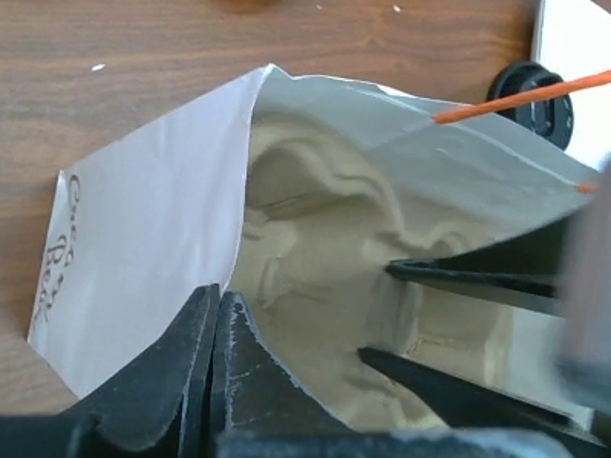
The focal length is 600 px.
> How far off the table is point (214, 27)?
It's 0.0 cm up.
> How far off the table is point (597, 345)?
It's 34.6 cm up.
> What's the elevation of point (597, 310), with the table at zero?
It's 34.5 cm up.
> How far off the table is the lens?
It's 39.8 cm up.
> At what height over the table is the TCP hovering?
I'd estimate 26.2 cm.
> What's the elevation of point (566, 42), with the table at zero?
It's 3.0 cm up.
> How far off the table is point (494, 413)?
It's 28.2 cm up.
